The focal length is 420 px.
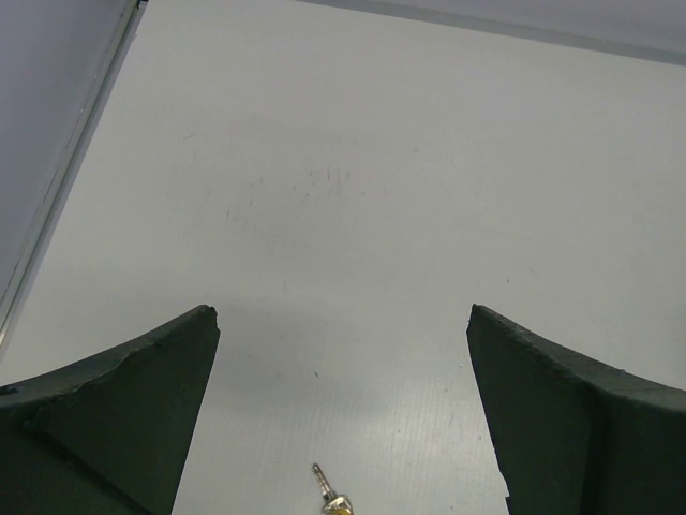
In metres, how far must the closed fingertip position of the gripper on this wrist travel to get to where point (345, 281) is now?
0.266

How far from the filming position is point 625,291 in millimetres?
419

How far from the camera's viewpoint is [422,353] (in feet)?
1.303

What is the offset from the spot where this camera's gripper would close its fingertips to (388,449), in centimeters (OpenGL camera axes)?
(4.0, -14.9, -22.3)

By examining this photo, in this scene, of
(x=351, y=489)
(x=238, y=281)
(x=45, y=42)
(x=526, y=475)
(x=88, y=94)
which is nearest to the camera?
(x=526, y=475)

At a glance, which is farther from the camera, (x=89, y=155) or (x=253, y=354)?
(x=89, y=155)

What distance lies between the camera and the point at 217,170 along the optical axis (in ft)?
1.466

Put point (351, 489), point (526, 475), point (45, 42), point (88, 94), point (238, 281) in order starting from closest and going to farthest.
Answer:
point (526, 475)
point (351, 489)
point (238, 281)
point (45, 42)
point (88, 94)

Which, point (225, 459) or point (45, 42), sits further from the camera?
point (45, 42)

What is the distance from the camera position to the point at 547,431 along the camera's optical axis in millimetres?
90

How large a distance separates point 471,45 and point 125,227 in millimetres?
445

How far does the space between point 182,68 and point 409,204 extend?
1.008 ft

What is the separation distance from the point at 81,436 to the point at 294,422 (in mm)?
325

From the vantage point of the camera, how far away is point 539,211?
0.441m

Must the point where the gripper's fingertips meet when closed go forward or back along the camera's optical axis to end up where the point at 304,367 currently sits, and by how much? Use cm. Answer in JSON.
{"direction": "forward", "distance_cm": 24.2}

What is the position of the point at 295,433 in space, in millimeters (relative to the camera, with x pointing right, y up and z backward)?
(-43, -154, -374)

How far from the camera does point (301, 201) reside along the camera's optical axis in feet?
1.439

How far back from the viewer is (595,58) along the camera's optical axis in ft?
1.644

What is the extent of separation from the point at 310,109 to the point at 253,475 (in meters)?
0.375

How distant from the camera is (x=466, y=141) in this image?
464mm

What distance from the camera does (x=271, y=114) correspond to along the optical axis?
18.43 inches

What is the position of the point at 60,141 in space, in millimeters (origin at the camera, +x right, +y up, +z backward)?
(-330, 141, -484)

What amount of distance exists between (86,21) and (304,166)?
320 mm

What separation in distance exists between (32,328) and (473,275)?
429 millimetres

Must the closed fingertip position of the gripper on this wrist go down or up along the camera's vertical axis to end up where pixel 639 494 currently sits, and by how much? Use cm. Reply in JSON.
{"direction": "down", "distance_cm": 1.8}

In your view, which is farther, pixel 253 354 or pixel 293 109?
pixel 293 109

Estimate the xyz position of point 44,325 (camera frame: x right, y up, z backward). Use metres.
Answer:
(-0.285, -0.061, -0.396)
